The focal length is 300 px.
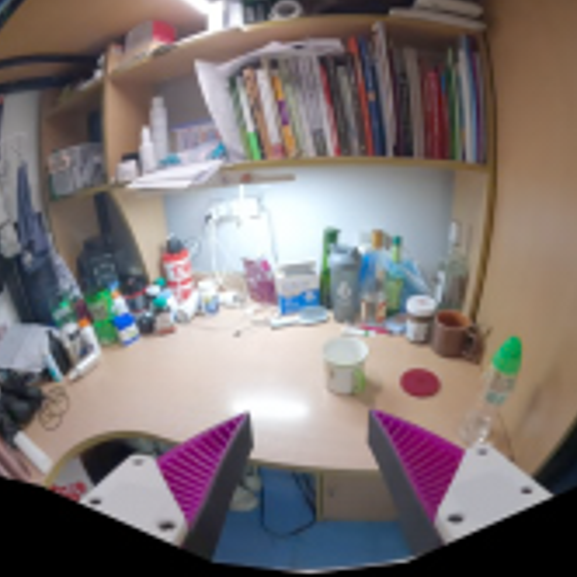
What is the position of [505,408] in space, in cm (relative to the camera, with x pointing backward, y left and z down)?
(-47.1, -44.4, 24.7)

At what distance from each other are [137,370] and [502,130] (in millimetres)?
1067

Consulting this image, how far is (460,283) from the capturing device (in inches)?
28.50

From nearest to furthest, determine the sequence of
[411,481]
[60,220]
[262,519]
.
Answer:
[411,481] < [60,220] < [262,519]

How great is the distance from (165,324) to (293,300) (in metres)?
0.403

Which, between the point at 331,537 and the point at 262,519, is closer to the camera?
the point at 331,537

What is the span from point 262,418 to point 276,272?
0.452m

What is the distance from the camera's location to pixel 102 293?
2.541 feet

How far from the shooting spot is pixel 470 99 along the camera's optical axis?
19.09 inches

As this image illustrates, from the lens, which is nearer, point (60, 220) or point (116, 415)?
point (116, 415)

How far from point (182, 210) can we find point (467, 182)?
977mm

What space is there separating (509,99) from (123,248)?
128.5 centimetres

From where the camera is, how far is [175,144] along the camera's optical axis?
2.863 feet

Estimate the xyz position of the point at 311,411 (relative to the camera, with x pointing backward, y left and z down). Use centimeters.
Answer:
(-58.1, -4.3, 25.0)

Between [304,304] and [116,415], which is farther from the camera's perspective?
[304,304]

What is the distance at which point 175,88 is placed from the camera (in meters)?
0.836

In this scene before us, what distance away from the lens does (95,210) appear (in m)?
1.032

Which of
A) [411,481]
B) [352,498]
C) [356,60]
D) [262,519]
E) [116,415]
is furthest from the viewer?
[262,519]

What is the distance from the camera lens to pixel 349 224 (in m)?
1.037

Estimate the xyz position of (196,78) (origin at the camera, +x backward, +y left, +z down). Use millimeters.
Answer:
(-805, 323, -707)

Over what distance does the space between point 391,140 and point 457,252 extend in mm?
347

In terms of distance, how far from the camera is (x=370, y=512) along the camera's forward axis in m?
0.841

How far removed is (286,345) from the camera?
2.617 ft
